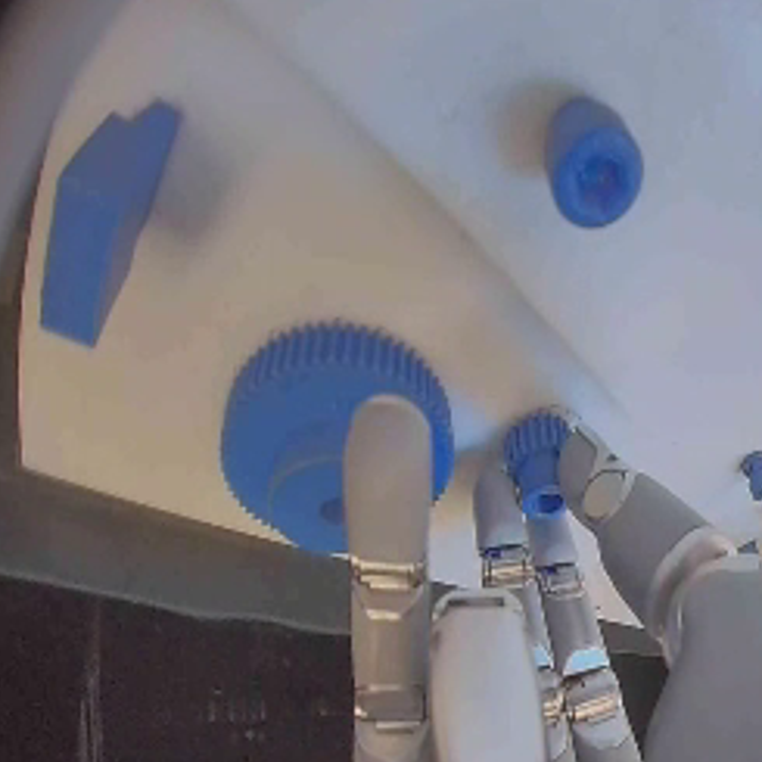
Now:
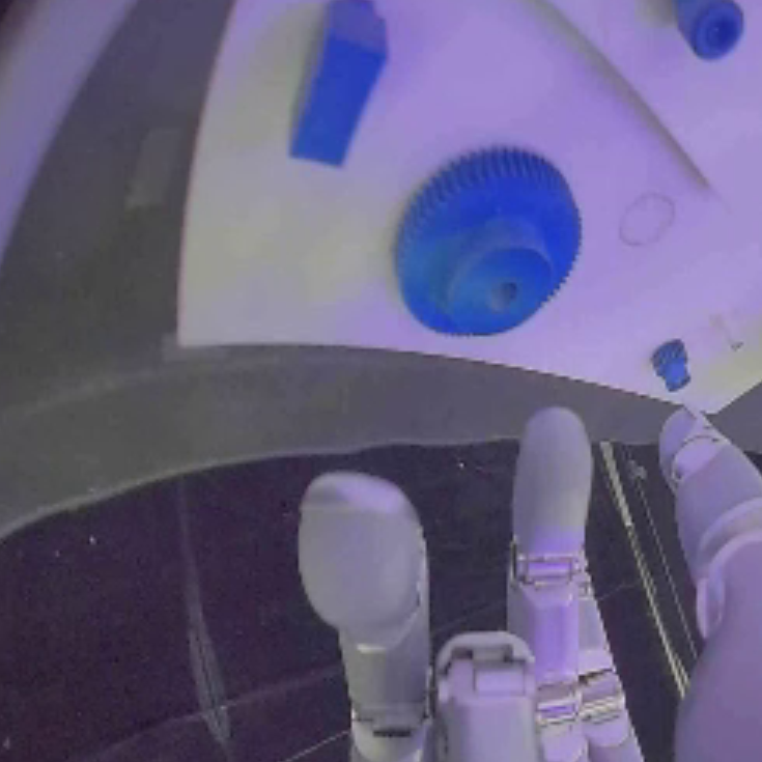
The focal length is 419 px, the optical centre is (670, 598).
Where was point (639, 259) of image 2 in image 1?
hidden
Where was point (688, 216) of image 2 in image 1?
[597, 434]
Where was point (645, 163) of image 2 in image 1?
[535, 364]
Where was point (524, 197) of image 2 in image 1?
[355, 395]
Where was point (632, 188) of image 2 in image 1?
[521, 394]
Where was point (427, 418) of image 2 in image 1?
[297, 606]
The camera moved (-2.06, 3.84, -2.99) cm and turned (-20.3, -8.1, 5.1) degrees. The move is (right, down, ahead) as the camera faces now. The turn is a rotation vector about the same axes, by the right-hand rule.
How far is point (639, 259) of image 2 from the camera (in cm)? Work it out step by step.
Same point in image 1: hidden, so can't triangulate
Estimated depth ≈ 16.2 cm
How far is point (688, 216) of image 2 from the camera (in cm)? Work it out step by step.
Same point in image 1: (597, 434)
Lens distortion: too large to triangulate
Estimated depth ≈ 14.8 cm
